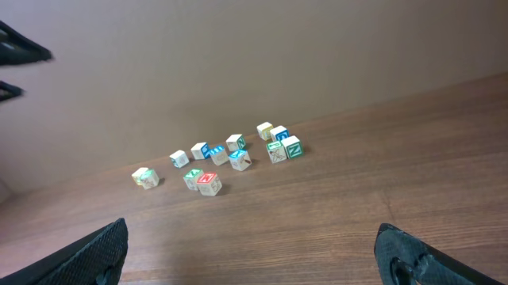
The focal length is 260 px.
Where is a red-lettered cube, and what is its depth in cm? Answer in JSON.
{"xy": [208, 182], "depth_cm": 45.4}
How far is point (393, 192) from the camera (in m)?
0.33
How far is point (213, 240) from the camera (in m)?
0.36
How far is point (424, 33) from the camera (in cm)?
50.3
